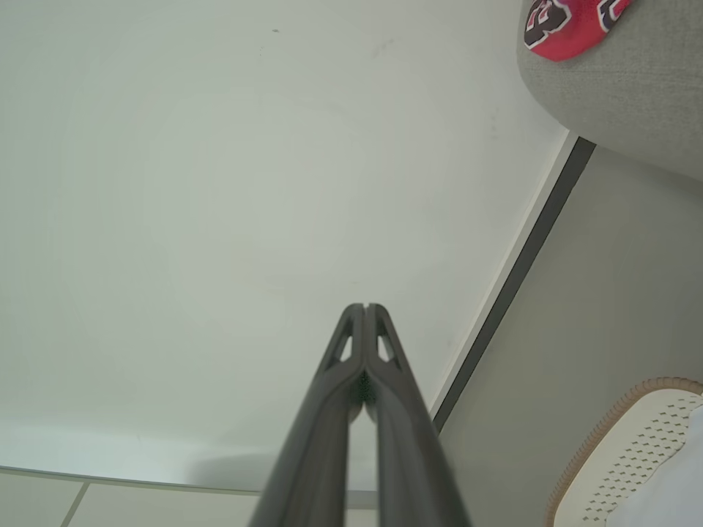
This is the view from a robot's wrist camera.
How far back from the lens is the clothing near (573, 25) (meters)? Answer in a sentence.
The clothing near (573, 25) appears at a camera distance of 0.240m.

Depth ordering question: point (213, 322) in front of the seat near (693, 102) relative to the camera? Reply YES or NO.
NO

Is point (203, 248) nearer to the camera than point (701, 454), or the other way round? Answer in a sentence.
Between point (701, 454) and point (203, 248), the one more in the foreground is point (701, 454).

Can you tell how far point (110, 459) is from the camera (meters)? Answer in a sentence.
The distance from the camera to point (110, 459) comes out to 1.021m.

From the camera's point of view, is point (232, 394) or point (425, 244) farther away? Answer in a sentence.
Measured from the camera, the farther of point (425, 244) and point (232, 394) is point (232, 394).

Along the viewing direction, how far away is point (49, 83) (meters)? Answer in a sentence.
The distance from the camera to point (49, 83) comes out to 0.583m.

